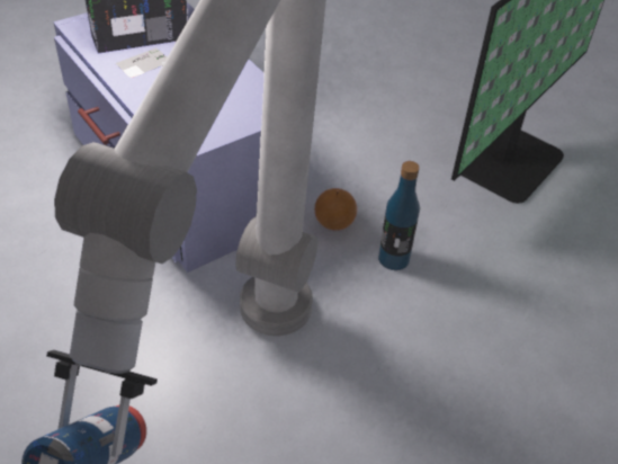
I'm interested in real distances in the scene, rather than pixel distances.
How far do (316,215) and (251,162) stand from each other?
0.21 m

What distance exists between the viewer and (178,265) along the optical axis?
147.8 cm

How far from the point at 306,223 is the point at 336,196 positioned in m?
0.09

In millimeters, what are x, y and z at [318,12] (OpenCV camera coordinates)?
(12, -275, 1017)

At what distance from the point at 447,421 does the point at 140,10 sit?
88.2cm

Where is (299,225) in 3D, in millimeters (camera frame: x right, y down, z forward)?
(-14, -9, 1250)

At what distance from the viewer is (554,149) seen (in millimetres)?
1747

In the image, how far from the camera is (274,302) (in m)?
1.35

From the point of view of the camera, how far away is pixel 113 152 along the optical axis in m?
0.81

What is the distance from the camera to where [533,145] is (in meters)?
1.75

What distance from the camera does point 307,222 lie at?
5.147 feet

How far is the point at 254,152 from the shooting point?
137.0cm

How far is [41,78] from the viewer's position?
1.85m

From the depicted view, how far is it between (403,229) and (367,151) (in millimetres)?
358

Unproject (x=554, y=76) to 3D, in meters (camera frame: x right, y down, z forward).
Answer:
(0.510, -0.324, 1.654)

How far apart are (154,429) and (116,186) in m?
0.58

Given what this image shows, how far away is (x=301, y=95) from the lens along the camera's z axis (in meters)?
1.08
